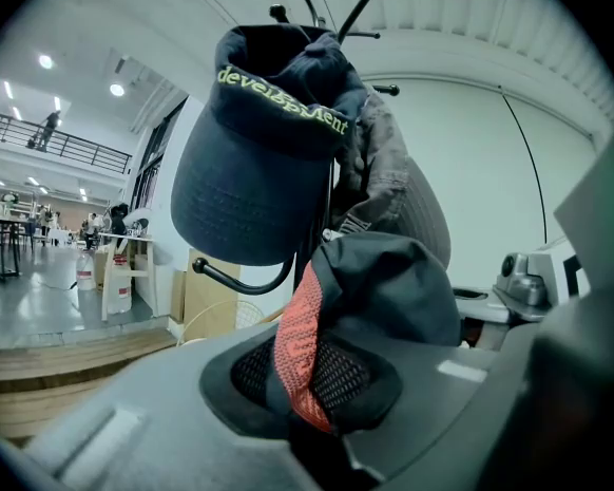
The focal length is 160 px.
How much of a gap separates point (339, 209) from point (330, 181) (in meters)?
0.031

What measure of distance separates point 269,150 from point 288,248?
0.066 metres

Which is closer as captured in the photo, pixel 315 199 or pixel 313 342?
pixel 313 342

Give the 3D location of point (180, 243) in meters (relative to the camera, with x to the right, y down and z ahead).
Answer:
(-1.228, -0.018, 1.289)

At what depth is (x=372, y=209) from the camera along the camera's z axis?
14.1 cm

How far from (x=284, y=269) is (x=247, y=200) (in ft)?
0.356

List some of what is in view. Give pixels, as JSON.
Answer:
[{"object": "orange-red mesh strip", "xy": [299, 348]}]

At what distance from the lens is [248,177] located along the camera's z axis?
3.17 inches

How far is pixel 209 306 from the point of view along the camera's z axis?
1044 millimetres

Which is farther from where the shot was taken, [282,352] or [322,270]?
[322,270]

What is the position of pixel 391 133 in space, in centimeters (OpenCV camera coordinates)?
(8.1, -10.3, 12.2)

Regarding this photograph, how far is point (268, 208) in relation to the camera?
91 mm

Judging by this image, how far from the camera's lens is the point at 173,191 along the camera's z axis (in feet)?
0.295

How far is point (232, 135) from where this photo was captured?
0.234 ft

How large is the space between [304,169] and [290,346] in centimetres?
10.1

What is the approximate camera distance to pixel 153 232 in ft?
4.636

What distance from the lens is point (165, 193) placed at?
60.71 inches
